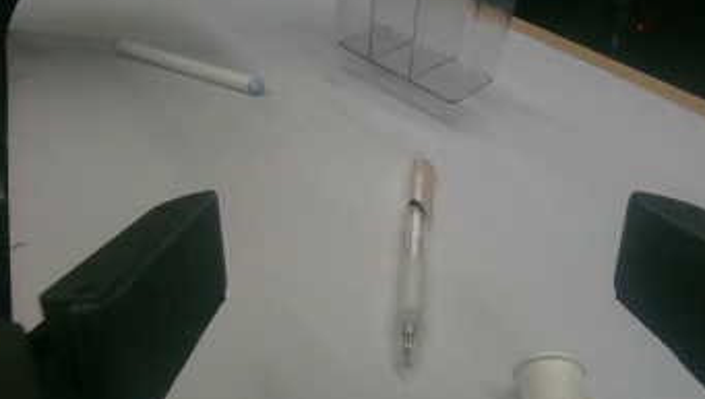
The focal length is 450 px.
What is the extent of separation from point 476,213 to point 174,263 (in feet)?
0.695

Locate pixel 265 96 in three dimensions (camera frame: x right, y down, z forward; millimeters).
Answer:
(-68, -81, 353)

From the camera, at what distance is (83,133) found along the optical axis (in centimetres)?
29.6

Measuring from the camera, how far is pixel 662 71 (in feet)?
5.611

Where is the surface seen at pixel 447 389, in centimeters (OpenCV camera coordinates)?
(3.8, 7.5, 17.7)

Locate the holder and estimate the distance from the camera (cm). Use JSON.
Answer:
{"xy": [431, 11], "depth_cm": 30.7}

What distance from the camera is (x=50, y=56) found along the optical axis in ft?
1.237

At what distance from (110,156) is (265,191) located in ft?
0.334

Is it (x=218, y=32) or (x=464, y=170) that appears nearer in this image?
(x=464, y=170)

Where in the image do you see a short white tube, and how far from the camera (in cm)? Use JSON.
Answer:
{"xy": [553, 391], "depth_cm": 15.4}

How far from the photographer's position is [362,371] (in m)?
0.181

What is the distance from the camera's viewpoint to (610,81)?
0.425 meters

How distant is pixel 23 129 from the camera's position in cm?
29.6

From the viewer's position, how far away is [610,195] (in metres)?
0.284

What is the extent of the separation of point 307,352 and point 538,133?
0.250m

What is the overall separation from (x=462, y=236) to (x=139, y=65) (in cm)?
30.4

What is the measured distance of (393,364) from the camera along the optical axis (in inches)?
7.24

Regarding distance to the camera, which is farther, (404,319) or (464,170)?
(464,170)

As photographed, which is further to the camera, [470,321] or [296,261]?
[296,261]

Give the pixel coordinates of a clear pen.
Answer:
(414,253)
